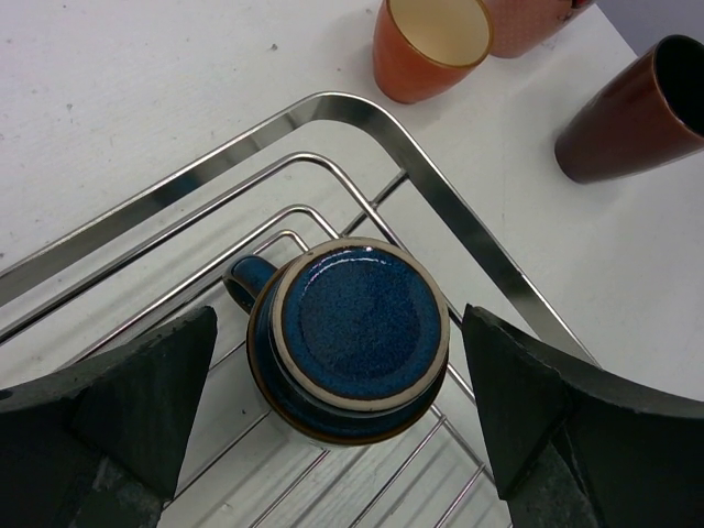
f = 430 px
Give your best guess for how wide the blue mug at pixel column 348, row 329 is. 0.058 m or so.
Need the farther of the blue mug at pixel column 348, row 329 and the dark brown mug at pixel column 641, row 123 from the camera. The dark brown mug, I'd say.
